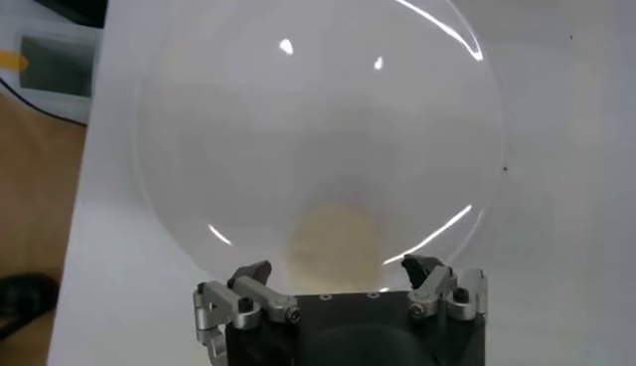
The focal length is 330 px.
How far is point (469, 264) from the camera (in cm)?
30.8
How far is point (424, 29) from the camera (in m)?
0.303
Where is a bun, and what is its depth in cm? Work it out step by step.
Location: (336, 234)
Edge pixels: (289, 250), (381, 246)
Size in the image = √((381 − 289)² + (250 − 246)²) = 92 px
Actual size ≈ 8.3 cm
Depth = focal length × actual size / size in the image = 330 × 8.3 / 92 = 29.8 cm
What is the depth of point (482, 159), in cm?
30.7
